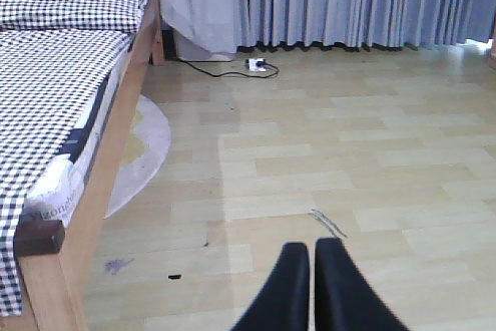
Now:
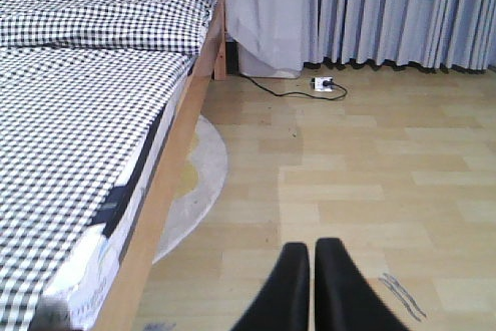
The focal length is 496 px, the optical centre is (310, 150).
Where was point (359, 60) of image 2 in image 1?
[289, 43]
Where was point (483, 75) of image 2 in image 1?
[400, 52]
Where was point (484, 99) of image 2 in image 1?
[399, 71]
